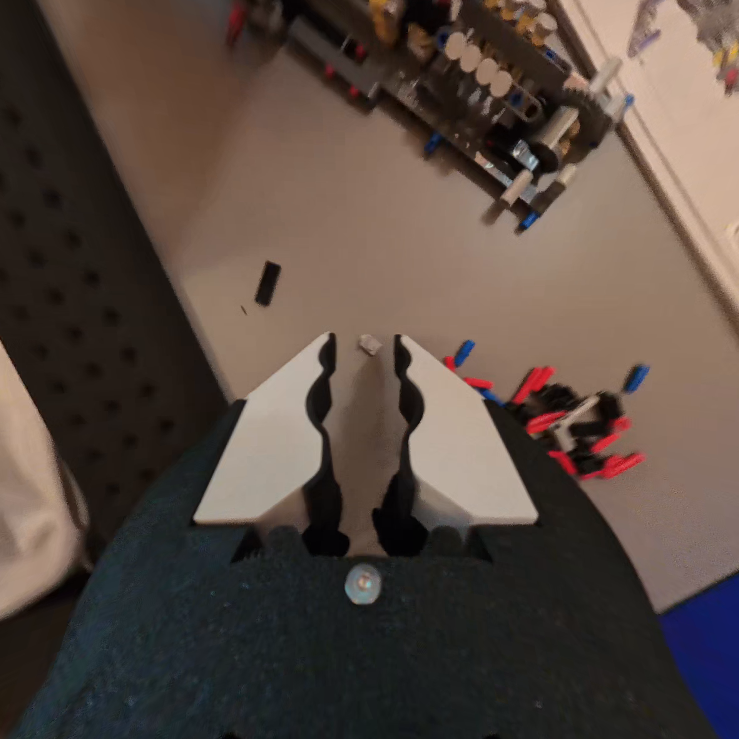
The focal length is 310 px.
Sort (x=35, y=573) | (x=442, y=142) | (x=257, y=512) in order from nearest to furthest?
(x=257, y=512) → (x=442, y=142) → (x=35, y=573)

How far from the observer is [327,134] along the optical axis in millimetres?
168

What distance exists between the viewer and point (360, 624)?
0.045 m

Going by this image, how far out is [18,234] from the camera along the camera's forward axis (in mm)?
164

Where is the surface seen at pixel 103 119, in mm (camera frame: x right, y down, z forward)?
(-149, -140, 174)

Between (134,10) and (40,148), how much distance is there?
0.295ft

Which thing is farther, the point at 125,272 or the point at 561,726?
the point at 125,272

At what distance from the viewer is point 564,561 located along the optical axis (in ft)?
0.183

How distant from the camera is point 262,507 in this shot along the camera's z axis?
0.212ft

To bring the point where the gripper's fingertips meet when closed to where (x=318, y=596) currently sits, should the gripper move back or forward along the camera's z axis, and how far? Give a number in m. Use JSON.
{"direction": "back", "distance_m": 0.104}

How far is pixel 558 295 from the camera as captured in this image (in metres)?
0.170

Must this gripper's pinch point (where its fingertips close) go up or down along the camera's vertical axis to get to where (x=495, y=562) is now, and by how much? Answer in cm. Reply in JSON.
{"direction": "down", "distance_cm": 5.0}

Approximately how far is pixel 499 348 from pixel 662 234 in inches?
3.95

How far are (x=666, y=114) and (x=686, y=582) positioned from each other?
256 mm

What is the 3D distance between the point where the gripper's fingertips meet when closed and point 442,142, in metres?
0.113

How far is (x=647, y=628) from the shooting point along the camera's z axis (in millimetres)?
48

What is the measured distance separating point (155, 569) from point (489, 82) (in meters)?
0.191

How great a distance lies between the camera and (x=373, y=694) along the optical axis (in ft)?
0.129

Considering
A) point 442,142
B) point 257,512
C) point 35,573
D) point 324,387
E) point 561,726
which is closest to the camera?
point 561,726

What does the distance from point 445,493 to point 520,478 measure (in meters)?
0.019

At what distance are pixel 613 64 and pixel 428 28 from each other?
0.277ft

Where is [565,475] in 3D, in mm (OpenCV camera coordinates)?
(45, 24, 71)

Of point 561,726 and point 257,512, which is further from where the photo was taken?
point 257,512

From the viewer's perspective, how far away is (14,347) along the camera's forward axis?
6.80 inches

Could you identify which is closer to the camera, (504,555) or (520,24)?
(504,555)

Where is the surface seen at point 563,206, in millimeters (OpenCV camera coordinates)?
(103, -86, 164)

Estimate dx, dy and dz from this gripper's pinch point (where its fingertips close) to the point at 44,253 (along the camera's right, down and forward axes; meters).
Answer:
(-0.172, -0.046, 0.012)
